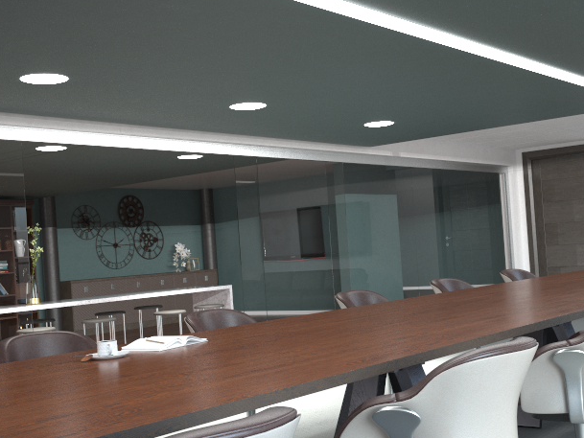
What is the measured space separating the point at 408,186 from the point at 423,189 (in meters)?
0.32

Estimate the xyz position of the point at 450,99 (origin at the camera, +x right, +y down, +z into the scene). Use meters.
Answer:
(1.13, -0.85, 6.04)

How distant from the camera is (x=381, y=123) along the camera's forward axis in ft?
22.8

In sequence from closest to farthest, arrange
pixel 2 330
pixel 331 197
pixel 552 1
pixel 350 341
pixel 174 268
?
pixel 350 341 < pixel 552 1 < pixel 2 330 < pixel 331 197 < pixel 174 268

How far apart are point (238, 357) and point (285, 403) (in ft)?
10.5

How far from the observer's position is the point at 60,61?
4256 millimetres

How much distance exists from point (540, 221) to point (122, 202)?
6521 millimetres

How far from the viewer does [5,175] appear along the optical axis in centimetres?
563

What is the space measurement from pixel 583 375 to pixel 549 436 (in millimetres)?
1518

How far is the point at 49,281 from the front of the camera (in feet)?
40.5

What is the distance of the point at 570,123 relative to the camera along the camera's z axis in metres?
8.98

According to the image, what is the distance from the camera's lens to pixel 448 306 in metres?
4.09

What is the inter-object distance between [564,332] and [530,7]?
1.81m

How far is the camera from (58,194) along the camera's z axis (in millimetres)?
11826

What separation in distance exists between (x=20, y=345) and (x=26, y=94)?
6.73 ft

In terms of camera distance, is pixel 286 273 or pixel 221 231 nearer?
pixel 286 273

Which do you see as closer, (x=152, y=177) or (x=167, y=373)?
(x=167, y=373)

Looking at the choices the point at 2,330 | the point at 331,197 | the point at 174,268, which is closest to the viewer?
the point at 2,330

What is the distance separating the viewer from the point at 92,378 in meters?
2.39

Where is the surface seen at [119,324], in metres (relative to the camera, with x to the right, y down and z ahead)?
(-2.61, 1.60, 12.99)

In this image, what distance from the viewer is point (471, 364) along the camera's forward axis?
6.51 ft

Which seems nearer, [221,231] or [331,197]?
[331,197]

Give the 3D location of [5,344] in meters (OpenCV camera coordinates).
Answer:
(-1.11, 0.49, 3.33)
